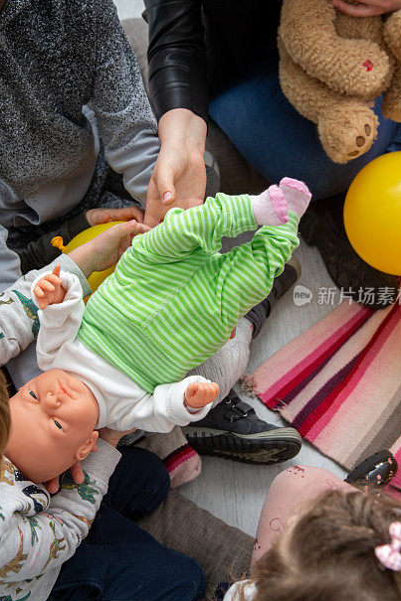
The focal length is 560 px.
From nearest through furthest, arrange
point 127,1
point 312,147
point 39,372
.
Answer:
point 39,372 → point 312,147 → point 127,1

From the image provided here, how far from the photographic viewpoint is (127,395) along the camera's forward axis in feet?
2.86

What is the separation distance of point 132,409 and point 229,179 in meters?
0.69

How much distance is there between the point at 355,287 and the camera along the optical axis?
1302 millimetres

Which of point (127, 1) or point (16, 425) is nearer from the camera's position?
point (16, 425)

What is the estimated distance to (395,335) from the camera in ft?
4.19

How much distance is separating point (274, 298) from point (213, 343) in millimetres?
404

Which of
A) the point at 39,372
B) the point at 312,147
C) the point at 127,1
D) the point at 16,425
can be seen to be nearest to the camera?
the point at 16,425

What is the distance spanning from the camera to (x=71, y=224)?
1.15 meters

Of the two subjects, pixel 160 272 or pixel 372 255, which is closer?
pixel 160 272

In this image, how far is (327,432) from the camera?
118 centimetres

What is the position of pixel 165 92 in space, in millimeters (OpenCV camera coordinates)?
(-69, -409, 1105)

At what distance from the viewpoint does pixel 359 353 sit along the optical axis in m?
1.26

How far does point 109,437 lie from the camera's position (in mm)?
940

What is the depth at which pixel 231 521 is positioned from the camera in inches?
44.0

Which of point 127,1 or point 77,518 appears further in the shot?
point 127,1

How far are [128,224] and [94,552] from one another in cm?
54

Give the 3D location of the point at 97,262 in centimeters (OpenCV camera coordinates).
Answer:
(-18, -7, 100)

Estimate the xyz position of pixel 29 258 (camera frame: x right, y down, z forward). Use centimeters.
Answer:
(-35, -9, 114)

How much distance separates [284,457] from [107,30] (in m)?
0.86

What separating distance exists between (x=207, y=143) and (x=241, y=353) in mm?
528

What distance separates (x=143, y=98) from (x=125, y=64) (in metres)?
0.07

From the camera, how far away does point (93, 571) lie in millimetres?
863
